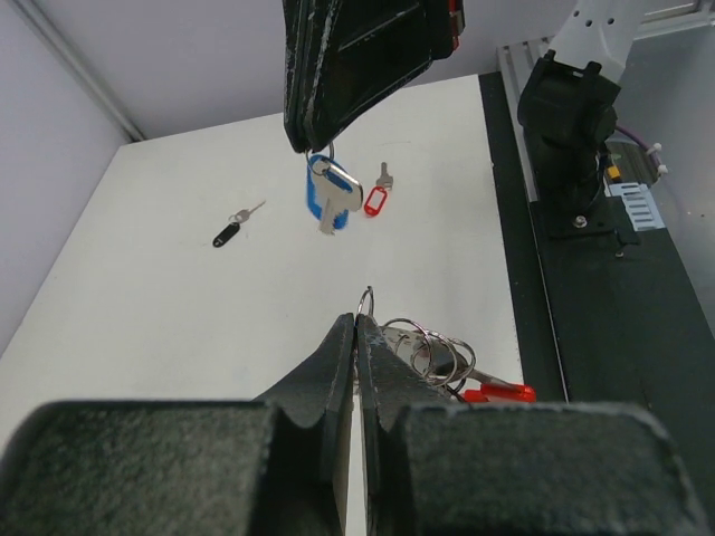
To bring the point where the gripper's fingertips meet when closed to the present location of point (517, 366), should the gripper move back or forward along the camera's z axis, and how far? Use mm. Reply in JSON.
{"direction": "forward", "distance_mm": 273}

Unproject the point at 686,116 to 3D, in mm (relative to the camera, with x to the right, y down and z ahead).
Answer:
(405, -196, 537)

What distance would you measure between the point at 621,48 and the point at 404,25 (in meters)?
0.33

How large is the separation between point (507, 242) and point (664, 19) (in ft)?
1.52

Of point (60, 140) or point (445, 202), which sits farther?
point (60, 140)

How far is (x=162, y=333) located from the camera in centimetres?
56.4

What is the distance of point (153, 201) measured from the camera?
0.73 m

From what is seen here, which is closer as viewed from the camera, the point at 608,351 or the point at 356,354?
the point at 356,354

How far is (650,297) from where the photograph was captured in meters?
0.42

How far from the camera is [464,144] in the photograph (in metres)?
0.62

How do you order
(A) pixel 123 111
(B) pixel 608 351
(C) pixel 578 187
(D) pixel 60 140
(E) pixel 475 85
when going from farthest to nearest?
(A) pixel 123 111 → (D) pixel 60 140 → (E) pixel 475 85 → (C) pixel 578 187 → (B) pixel 608 351

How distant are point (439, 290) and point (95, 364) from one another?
450 mm

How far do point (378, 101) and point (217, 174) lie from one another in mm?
610

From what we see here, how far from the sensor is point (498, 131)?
0.62 metres

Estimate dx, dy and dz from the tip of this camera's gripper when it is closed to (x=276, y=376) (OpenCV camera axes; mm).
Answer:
(-91, 96, 336)

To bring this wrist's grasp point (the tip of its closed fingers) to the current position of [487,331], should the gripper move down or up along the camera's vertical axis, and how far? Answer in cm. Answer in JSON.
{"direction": "down", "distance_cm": 4.1}

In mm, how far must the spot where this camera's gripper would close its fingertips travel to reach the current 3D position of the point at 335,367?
52

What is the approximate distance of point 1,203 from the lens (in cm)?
64.4

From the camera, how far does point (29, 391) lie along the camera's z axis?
56.7 cm

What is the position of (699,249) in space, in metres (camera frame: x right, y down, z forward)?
(0.342, -0.026, 0.437)

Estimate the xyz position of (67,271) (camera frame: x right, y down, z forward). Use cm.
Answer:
(-46.4, -0.5, 68.8)

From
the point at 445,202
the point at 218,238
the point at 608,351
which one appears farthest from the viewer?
the point at 218,238

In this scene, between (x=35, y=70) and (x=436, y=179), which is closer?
(x=436, y=179)

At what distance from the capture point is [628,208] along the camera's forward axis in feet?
1.59

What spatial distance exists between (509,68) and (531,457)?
76.6 centimetres

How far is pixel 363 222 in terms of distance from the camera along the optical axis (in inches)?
22.90

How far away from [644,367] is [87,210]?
2.805 feet
